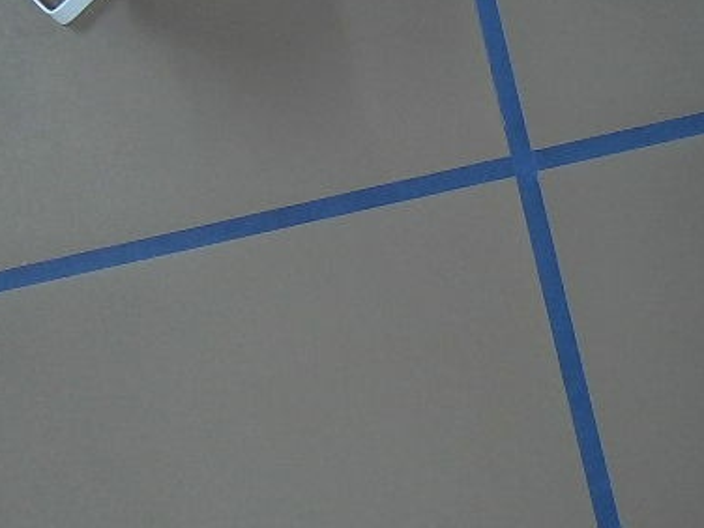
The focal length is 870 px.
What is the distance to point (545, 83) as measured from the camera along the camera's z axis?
408 millimetres

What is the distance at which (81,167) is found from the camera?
0.437 meters

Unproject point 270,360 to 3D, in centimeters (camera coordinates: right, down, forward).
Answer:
(-3.8, 4.5, 41.4)

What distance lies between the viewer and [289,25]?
429 millimetres

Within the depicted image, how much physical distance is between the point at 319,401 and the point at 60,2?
0.237 meters

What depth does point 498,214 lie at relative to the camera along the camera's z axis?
1.330 feet

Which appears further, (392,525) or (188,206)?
(188,206)

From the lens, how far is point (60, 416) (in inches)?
16.74

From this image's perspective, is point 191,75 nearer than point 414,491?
No

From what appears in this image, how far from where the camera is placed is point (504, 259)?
0.403 m

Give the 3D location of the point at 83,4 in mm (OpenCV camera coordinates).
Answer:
(-133, -129, 443)

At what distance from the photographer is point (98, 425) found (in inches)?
16.62

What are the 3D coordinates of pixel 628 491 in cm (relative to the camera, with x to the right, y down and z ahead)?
(12.4, 10.2, 38.5)

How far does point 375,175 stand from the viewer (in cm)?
41.6

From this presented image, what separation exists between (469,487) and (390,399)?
54 millimetres

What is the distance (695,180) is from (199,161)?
0.772ft

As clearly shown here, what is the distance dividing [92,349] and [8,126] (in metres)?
0.120

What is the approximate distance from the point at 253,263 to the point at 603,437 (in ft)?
0.597

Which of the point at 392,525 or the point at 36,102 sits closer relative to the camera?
the point at 392,525

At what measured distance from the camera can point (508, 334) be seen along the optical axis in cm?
39.9

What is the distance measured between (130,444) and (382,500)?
122 mm
